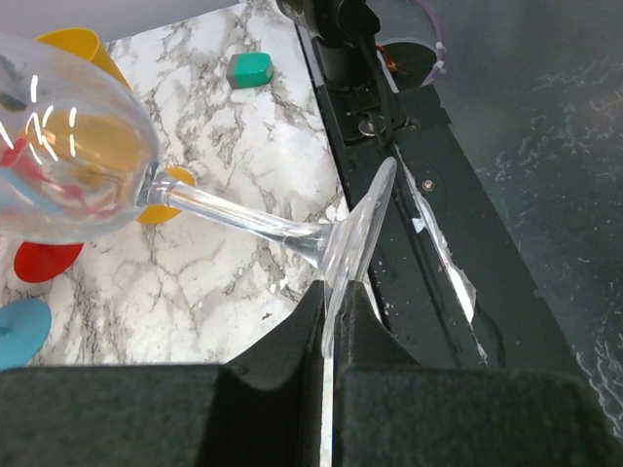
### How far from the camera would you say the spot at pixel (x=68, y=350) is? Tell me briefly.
That's 15.6 inches.

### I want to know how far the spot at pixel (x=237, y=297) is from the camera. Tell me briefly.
15.1 inches or so.

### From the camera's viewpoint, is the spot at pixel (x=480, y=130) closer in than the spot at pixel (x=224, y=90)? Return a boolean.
True

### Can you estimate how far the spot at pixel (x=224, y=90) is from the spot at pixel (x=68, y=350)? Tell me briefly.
My estimate is 13.4 inches.

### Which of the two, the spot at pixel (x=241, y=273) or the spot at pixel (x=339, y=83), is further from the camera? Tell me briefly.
Probably the spot at pixel (x=339, y=83).

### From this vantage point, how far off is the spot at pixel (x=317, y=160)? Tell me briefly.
Maybe 17.7 inches.

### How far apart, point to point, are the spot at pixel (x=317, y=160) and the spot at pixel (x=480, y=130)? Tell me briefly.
About 6.7 inches, straight-line.

